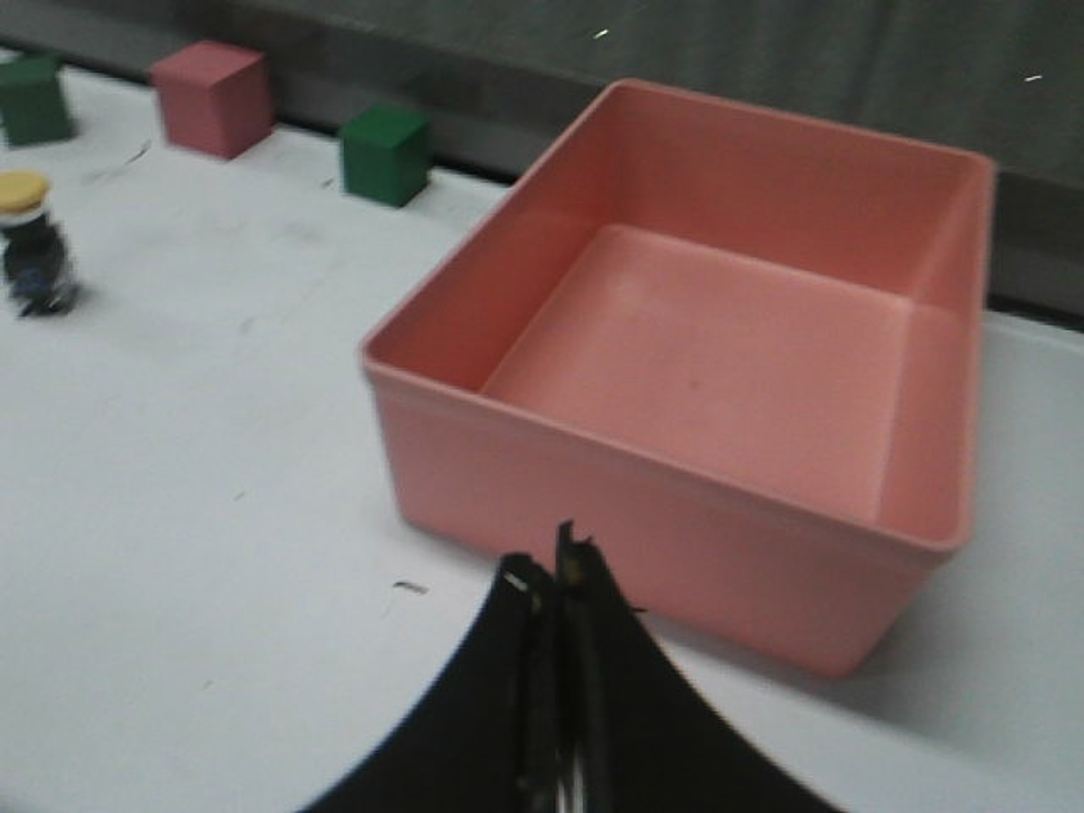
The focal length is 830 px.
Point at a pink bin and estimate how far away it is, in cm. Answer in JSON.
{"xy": [698, 348], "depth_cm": 50.5}
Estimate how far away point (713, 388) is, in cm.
47.7
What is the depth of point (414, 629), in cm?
35.8
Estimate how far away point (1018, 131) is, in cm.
53.4
